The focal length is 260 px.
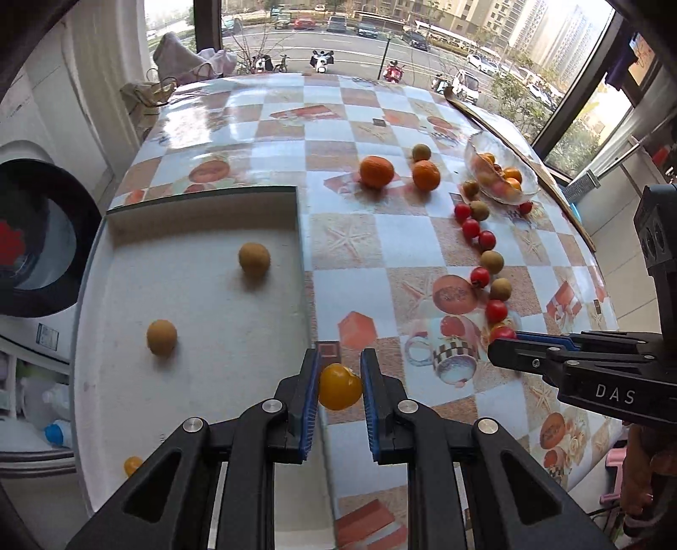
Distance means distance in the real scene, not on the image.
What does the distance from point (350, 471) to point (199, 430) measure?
5.73 inches

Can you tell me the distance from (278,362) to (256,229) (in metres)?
0.122

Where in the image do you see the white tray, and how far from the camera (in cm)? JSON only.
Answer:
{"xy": [202, 203], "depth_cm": 21.1}

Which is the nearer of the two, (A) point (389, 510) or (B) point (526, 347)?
(B) point (526, 347)

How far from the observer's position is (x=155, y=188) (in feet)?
0.779

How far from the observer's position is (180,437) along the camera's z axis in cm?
5.7

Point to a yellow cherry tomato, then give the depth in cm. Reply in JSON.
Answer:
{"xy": [339, 389], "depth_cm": 11.0}

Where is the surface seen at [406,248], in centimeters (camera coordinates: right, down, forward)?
(6.5, -4.0, 24.9)

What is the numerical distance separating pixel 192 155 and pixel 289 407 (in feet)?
1.085

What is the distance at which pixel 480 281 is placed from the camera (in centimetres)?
22.8

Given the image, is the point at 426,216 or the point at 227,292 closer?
the point at 227,292

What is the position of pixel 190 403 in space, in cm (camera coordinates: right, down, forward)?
(-11.3, 8.6, 15.9)

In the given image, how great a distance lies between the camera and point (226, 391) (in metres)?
0.169

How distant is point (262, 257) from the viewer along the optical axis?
0.642 ft

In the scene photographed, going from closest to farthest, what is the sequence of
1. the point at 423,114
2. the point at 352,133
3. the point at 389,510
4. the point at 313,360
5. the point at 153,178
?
1. the point at 313,360
2. the point at 389,510
3. the point at 153,178
4. the point at 352,133
5. the point at 423,114

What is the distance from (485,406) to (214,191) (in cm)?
31.6

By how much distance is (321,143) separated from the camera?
299mm

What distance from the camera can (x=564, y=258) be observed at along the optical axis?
0.297 m

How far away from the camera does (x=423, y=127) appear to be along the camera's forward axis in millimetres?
360
